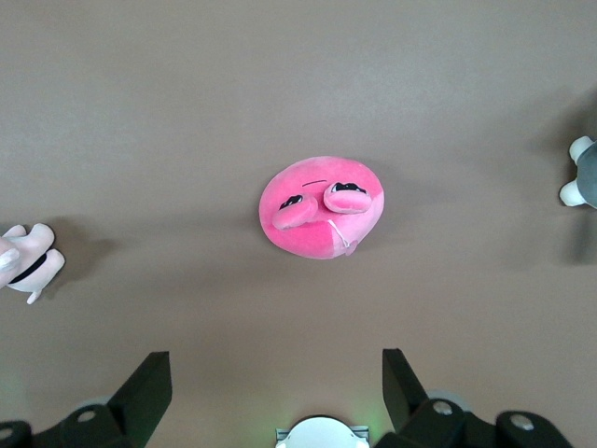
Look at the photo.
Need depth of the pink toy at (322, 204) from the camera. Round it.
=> 18 inches.
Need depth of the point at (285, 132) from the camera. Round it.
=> 24 inches.
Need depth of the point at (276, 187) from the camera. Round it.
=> 21 inches.
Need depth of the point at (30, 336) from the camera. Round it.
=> 28 inches.
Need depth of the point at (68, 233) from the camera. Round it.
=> 26 inches.
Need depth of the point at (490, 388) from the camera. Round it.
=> 27 inches.
